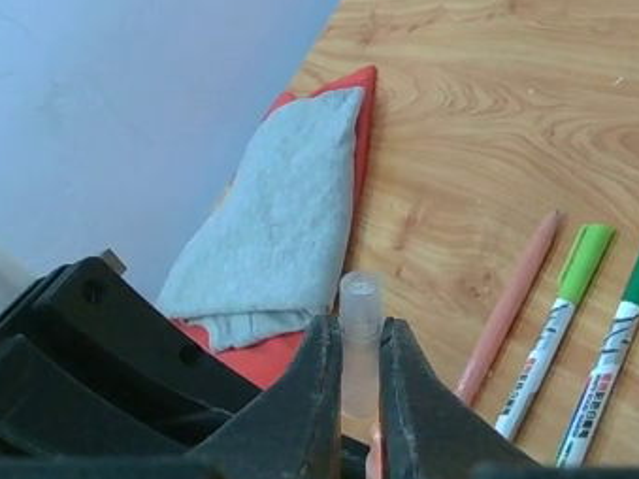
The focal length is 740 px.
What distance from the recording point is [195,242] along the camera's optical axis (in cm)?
61.9

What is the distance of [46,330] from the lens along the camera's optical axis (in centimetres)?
19.7

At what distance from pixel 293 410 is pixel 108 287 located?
0.12 meters

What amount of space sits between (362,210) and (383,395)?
0.43 metres

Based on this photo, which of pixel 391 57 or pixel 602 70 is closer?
pixel 602 70

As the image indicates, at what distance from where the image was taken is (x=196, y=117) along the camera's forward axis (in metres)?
0.79

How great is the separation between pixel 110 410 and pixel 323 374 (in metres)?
0.10

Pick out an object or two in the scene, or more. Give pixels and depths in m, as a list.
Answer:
- grey cloth [281,204]: 0.552 m

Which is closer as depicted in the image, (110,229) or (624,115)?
(624,115)

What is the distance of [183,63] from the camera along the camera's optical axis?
765mm

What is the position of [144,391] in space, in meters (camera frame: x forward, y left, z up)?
(0.198, 0.046, -0.040)

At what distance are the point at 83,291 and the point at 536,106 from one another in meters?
0.32

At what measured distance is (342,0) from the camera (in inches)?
29.76

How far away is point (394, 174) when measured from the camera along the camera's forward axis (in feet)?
1.72

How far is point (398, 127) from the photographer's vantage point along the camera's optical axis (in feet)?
1.81

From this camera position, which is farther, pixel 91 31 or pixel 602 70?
pixel 91 31

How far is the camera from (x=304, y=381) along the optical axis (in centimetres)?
10.7

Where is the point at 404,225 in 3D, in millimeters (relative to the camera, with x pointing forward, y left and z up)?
(486, -57, 9)
